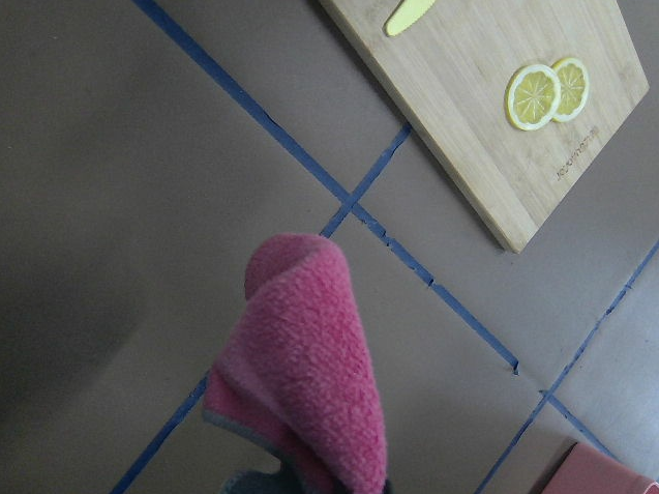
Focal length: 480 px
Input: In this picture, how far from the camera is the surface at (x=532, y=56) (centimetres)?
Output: Around 43.8 centimetres.
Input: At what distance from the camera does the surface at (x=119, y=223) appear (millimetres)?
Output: Around 338 millimetres.
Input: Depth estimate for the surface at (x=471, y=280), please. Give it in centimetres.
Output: Around 49.8 centimetres.
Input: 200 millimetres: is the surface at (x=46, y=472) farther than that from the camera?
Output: Yes.
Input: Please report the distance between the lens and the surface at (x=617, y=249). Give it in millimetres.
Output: Around 591 millimetres.
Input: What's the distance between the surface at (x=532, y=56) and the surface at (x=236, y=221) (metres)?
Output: Around 0.306 metres.
